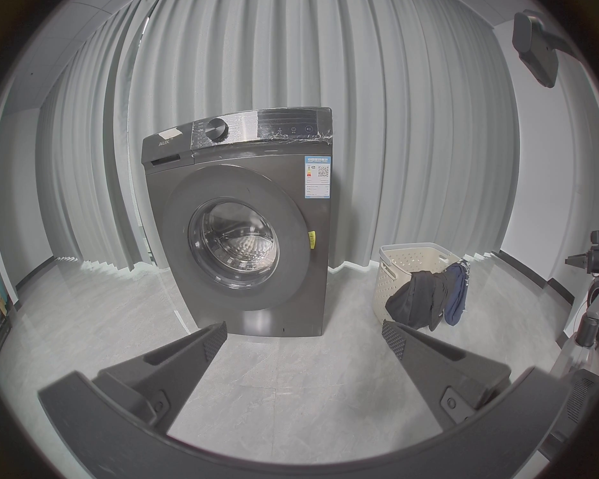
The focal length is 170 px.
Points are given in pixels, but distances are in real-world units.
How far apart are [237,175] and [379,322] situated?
86.3 cm

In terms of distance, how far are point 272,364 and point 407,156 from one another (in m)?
1.331

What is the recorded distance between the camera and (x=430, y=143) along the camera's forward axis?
82.4cm

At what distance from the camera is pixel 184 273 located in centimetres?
50.8

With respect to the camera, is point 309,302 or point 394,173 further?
point 394,173

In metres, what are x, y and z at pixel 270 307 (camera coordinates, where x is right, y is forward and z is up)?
(-0.097, 0.535, -0.230)

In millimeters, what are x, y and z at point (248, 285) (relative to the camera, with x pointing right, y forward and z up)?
(-174, 542, -158)

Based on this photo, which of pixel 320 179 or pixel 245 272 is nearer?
pixel 320 179

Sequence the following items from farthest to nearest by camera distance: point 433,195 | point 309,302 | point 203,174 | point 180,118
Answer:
point 433,195 > point 180,118 > point 309,302 > point 203,174

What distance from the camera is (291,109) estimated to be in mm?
349

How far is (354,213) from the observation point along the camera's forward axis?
109.0cm

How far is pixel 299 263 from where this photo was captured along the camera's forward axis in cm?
46.5

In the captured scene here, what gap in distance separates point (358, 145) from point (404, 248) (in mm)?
668

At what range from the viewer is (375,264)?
3.966ft

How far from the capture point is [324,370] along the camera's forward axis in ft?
1.748

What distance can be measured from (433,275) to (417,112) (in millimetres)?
1045

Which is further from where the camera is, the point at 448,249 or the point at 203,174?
the point at 448,249

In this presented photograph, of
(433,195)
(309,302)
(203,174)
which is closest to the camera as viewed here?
(203,174)

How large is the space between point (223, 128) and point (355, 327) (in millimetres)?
912

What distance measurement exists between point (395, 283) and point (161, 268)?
163.3 centimetres

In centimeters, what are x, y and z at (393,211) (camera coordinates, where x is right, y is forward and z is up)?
(62.6, 102.2, 18.8)

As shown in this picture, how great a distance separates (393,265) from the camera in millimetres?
599

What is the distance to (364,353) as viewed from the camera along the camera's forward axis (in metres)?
0.583
